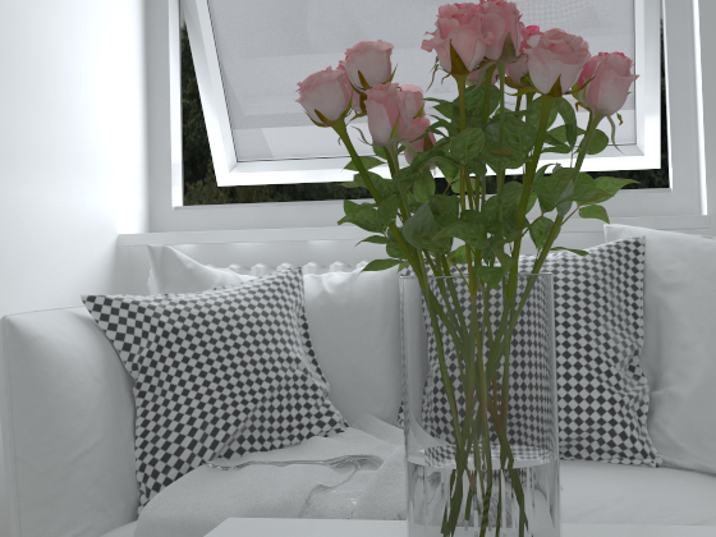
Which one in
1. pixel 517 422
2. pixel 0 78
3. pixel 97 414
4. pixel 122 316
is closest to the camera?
pixel 517 422

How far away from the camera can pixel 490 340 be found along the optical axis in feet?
3.72

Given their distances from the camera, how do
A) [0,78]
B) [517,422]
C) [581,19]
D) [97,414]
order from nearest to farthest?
[517,422]
[97,414]
[0,78]
[581,19]

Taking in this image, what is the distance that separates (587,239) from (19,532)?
4.79 ft

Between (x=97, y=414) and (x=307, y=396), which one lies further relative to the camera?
(x=307, y=396)

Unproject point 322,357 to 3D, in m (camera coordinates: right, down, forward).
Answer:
(-0.07, 0.18, 2.31)

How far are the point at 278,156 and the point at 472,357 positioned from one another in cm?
229

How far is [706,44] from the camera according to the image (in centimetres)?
262

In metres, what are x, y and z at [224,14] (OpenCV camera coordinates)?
(-0.38, -0.71, 3.16)

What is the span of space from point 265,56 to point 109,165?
646 mm

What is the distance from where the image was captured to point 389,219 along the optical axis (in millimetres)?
1133

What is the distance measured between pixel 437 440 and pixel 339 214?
5.97ft

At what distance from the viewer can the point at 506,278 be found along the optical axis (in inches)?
44.7

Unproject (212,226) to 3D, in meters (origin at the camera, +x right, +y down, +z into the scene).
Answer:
(-0.38, -0.11, 3.01)

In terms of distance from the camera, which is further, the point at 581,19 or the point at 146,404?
the point at 581,19

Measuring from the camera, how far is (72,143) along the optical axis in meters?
2.59

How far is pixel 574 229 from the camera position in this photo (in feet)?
8.59

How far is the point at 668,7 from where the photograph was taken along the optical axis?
9.09 feet

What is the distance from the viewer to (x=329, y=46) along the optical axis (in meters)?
3.16

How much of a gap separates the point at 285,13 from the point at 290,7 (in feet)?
0.08

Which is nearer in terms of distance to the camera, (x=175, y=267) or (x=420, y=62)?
(x=175, y=267)

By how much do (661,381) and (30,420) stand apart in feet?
3.77

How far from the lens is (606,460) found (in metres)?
2.09
